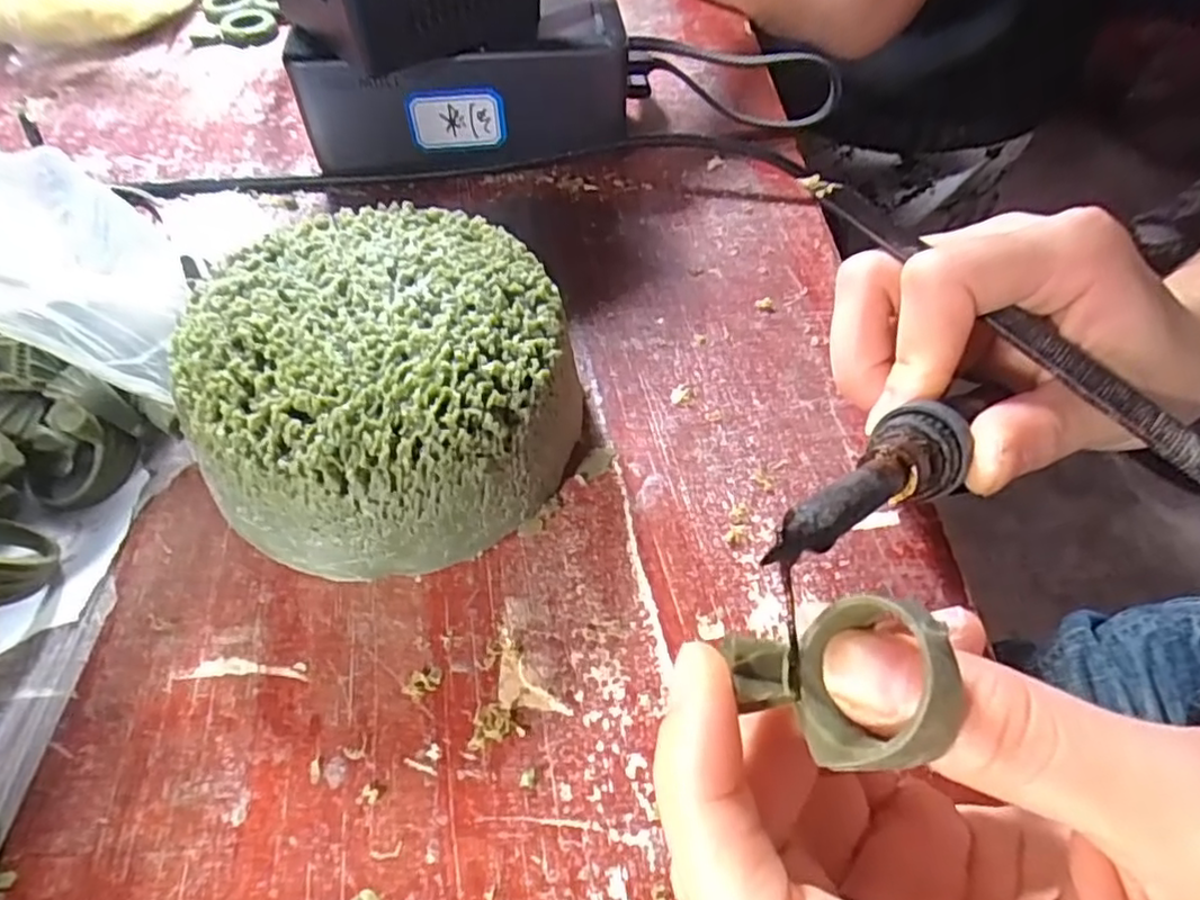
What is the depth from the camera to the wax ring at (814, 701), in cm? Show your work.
Edges: (733, 686), (964, 686)
Actual size across the line of sight ≈ 3.5 cm
Apparent size = 964 − 733 = 231 px
Focal length ≈ 710 px
Depth = focal length × actual size / apparent size = 710 × 3.5 / 231 = 10.8 cm
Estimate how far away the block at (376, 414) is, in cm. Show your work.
Edges: (172, 390), (584, 393)
Actual size across the line of sight ≈ 11.7 cm
Apparent size = √((584 − 172)² + (393 − 390)²) = 412 px
Depth = focal length × actual size / apparent size = 710 × 11.7 / 412 = 20.2 cm
